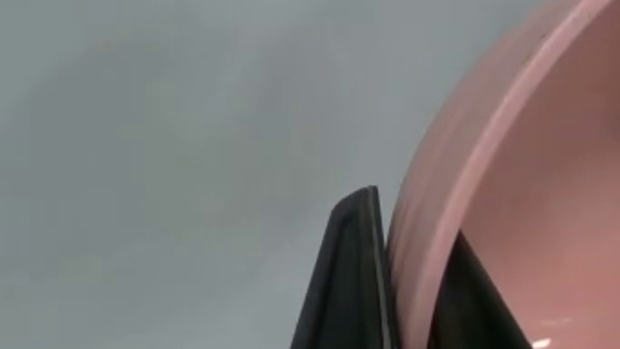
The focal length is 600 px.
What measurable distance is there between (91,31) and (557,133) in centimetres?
14.6

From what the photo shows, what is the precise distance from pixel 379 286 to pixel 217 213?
20.4cm

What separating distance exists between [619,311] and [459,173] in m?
0.098

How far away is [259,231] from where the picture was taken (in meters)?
0.314

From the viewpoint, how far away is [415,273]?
0.282 ft

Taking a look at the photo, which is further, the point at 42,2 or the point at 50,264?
the point at 50,264

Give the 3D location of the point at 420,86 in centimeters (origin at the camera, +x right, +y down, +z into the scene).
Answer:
(5.8, -4.5, 31.1)

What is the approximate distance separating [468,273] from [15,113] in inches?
6.62

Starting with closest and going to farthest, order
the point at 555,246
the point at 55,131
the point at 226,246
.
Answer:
the point at 555,246, the point at 55,131, the point at 226,246

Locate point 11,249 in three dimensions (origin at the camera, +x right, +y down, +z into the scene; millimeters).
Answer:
(-116, 30, 238)

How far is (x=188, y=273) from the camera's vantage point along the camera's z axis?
30.6 cm

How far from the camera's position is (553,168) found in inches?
5.40

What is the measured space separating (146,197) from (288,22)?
3.66 inches

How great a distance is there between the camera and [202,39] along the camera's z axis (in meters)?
0.223

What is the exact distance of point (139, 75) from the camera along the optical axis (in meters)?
0.219

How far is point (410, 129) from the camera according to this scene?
13.03 inches

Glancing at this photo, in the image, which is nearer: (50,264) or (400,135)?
(50,264)

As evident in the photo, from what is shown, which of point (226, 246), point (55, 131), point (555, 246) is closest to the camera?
point (555, 246)

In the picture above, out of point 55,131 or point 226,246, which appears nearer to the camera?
point 55,131

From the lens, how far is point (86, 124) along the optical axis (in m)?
0.220

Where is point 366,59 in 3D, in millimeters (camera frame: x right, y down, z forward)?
(26, -51, 276)

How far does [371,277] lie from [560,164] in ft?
0.229

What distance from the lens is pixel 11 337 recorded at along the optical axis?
10.57 inches
